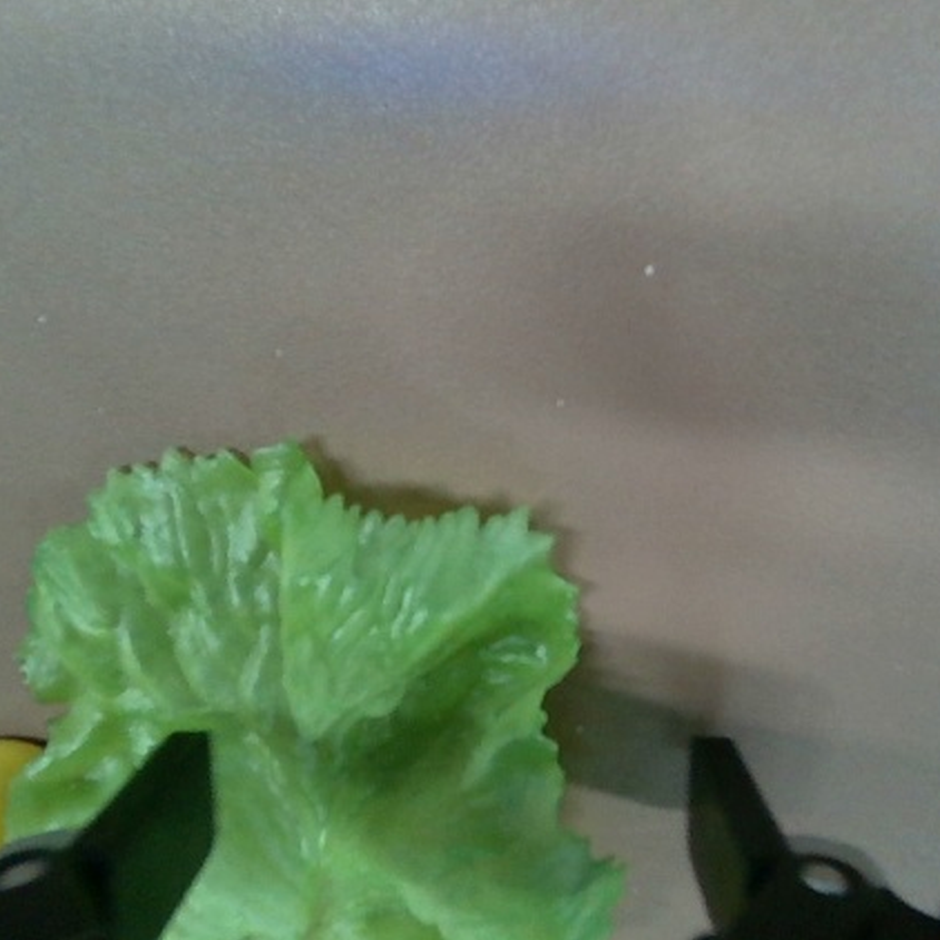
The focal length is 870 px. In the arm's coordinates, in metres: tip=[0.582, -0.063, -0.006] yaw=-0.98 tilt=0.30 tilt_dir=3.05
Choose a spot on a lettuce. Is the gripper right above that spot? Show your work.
Lettuce: pixel (364, 660)
Going straight down, the gripper lands at: (458, 760)
Error right in the picture ≈ -0.009 m
Error up in the picture ≈ 0.034 m
Picture right, in the arm's axes = (cos(yaw), sin(yaw)) = (cos(-0.98), sin(-0.98)) = (0.557, -0.830)
Picture up, in the arm's axes = (-sin(yaw), cos(yaw)) = (0.830, 0.557)
Move = error right · picture right + error up · picture up = -0.009 · (0.557, -0.830) + 0.034 · (0.830, 0.557) = (0.023, 0.026) m
Target = tip + move = (0.582, -0.063) + (0.023, 0.026) = (0.605, -0.037) m
Length of the move = √(0.023² + 0.026²) = 0.035 m
Lined up (within 0.02 m)? 0.035 ≥ 0.02, so no
